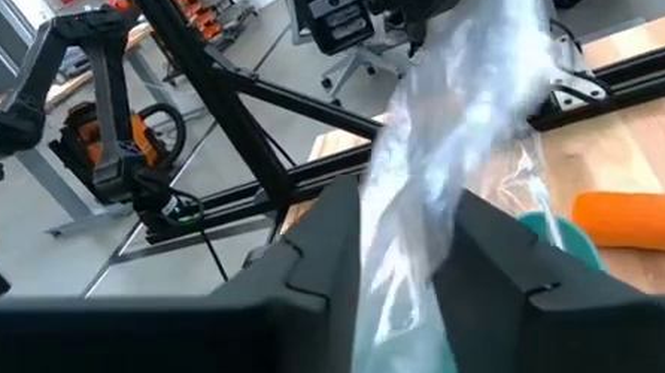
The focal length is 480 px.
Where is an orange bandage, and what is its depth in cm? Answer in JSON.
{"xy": [649, 220], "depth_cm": 37.5}
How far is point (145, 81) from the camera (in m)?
3.88
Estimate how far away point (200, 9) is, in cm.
472.9
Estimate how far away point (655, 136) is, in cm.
49.8
